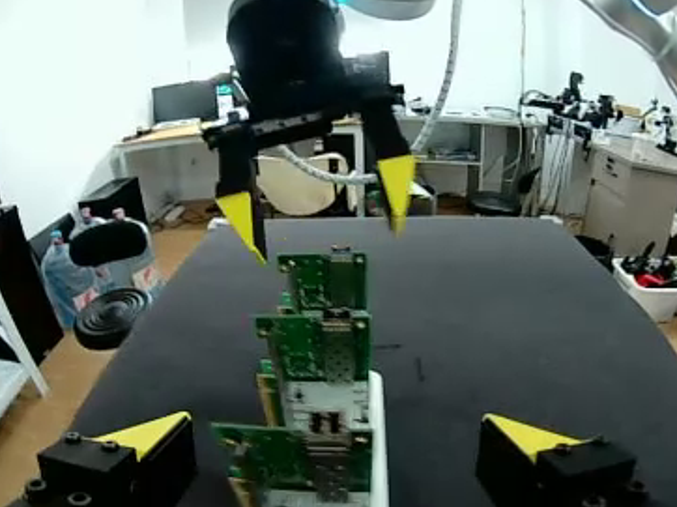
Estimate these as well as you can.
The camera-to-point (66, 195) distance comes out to 2.07 metres.
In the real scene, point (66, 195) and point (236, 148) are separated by 2.50 metres, point to point.
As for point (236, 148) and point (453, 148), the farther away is point (453, 148).
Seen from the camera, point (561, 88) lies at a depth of 2.61 metres.
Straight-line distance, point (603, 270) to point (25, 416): 1.92 metres.
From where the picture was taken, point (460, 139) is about 2.75 metres away.
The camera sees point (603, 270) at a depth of 0.53 metres.
